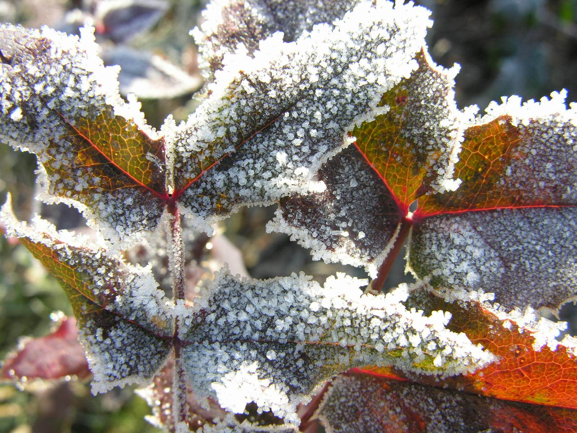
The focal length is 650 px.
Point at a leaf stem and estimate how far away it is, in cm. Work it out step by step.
Position in the image: (392, 254)
Opposite edges: (374, 290), (409, 218)
Size in pixels = sqrt((409 - 374)^2 + (290 - 218)^2) = 80 px
Actual size: about 1.3 cm
Distance = focal length * actual size / size in pixels = 650 * 1.3 / 80 = 10.6 cm
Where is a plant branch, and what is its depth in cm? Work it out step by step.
Position in the image: (177, 299)
Opposite edges: (172, 204), (180, 422)
Size in pixels = sqrt((180 - 172)^2 + (422 - 204)^2) = 218 px
Actual size: about 3.2 cm
Distance = focal length * actual size / size in pixels = 650 * 3.2 / 218 = 9.5 cm
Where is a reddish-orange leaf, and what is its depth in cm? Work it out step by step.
Position in the image: (414, 134)
Opposite edges: (399, 206), (431, 60)
Size in pixels = sqrt((431 - 399)^2 + (206 - 60)^2) = 149 px
Actual size: about 2.1 cm
Distance = focal length * actual size / size in pixels = 650 * 2.1 / 149 = 9.2 cm
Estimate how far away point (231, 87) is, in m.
0.09
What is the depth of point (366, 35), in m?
0.09
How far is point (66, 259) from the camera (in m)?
0.09
